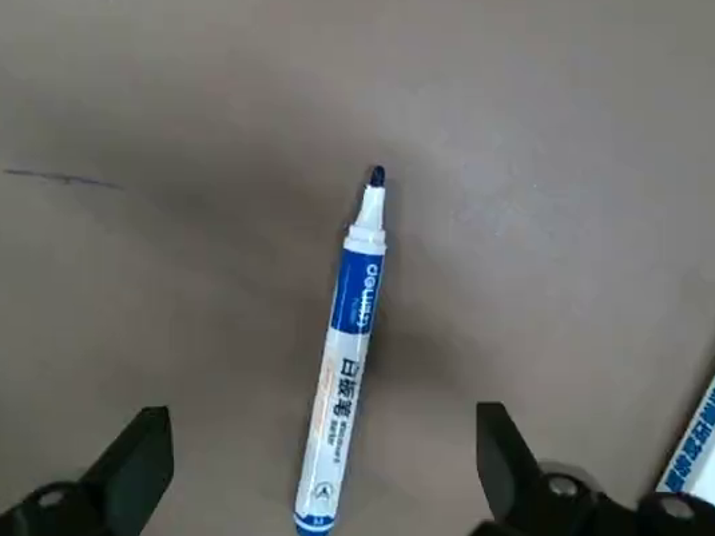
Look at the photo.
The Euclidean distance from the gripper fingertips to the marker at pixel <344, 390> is 1.1 inches.
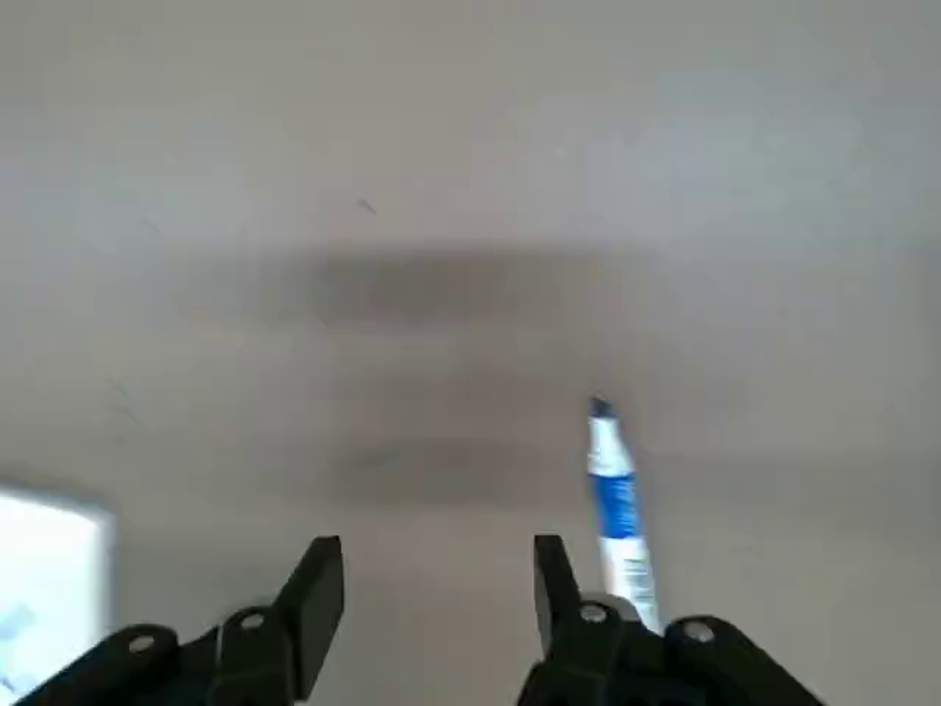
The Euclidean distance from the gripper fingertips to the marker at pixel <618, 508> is 4.4 inches.
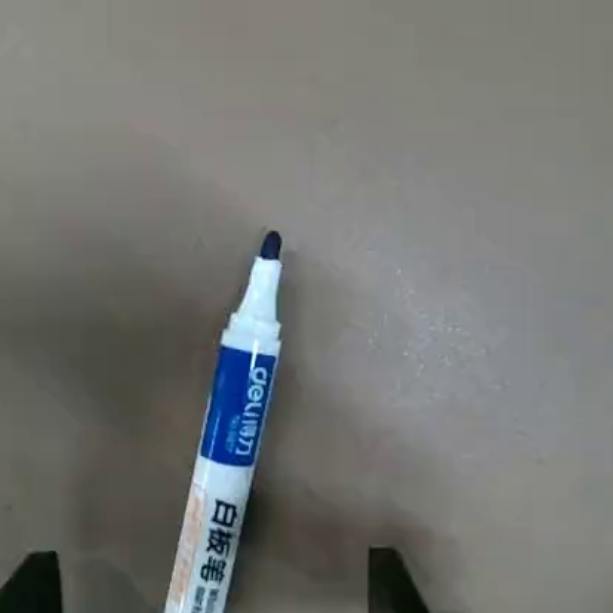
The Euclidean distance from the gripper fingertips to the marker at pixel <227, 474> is 1.2 inches.
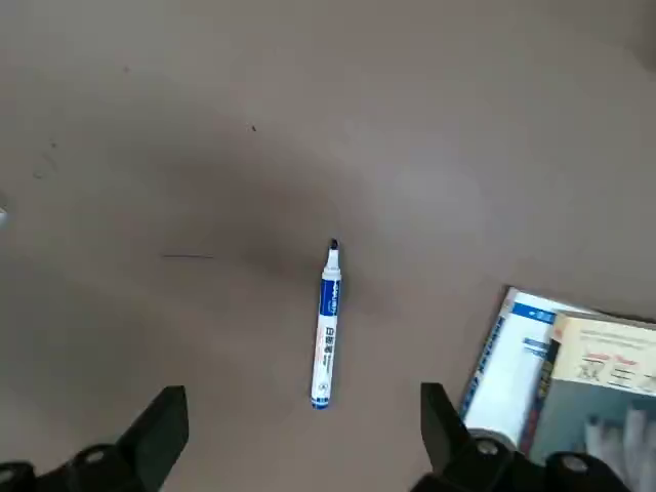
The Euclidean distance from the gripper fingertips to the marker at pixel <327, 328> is 6.0 inches.
